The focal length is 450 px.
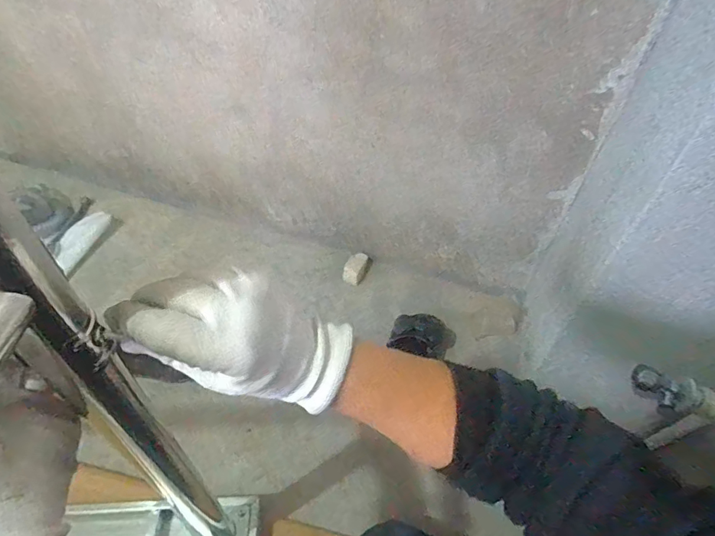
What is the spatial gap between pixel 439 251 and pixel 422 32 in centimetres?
46.8

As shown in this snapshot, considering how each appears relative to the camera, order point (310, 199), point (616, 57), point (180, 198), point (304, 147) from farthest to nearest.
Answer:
point (180, 198)
point (310, 199)
point (304, 147)
point (616, 57)

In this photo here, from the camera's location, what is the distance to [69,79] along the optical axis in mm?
986

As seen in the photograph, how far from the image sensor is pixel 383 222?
101.1 centimetres

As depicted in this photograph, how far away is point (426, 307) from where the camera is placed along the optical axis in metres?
1.10

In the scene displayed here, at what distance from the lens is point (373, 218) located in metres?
1.01

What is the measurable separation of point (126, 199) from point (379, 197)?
0.73 metres

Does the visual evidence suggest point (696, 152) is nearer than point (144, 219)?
Yes

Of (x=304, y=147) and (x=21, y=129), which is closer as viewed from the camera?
(x=304, y=147)

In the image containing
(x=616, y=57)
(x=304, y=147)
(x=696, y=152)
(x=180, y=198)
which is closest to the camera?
(x=696, y=152)

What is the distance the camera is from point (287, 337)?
10.54 inches

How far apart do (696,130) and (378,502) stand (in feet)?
2.23

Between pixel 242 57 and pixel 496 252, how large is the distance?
2.117ft

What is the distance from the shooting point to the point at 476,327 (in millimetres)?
997

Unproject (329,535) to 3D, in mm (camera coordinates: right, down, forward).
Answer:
(-45, 424, 708)

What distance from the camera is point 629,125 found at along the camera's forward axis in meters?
0.66

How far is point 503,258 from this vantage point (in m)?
0.99

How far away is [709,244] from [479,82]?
406 mm

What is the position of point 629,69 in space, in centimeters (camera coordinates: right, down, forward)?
(40.7, -29.7, 66.6)

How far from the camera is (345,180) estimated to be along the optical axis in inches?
37.55

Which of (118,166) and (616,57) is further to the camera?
(118,166)

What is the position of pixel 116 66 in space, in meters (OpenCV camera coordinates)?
(-0.496, -0.415, 0.917)

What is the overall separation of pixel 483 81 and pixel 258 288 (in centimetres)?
62.8
